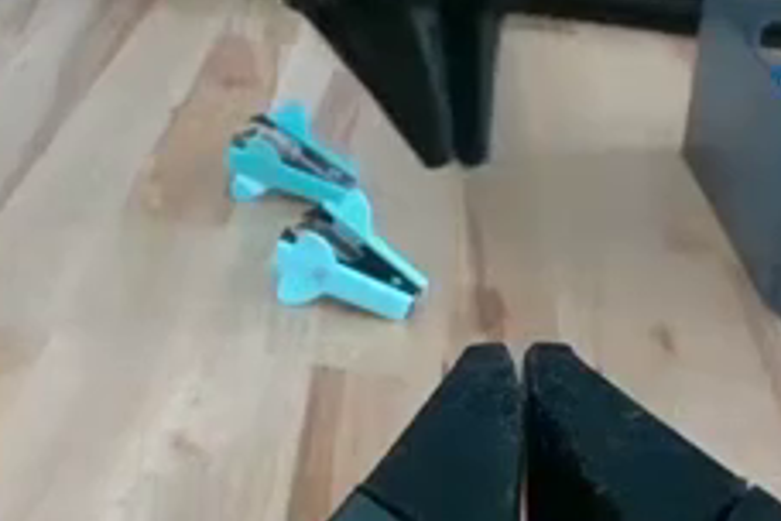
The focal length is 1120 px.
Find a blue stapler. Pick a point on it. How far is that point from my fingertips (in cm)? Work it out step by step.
Where the fingertips would meet: pixel (543, 413), depth: about 10.9 cm
Blue stapler: pixel (279, 159), depth: about 46.5 cm
Ahead = object depth - fingertip depth = 46.5 - 10.9 = 35.6 cm
Right of the fingertips: about -7.5 cm
Down from the fingertips: about -4.5 cm
Straight-line distance = sqrt(ahead^2 + right^2 + down^2) = sqrt(35.6^2 + (-7.5)^2 + (-4.5)^2) = 36.7 cm
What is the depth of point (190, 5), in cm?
66.1
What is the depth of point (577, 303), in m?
0.430
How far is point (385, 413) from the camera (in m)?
0.358
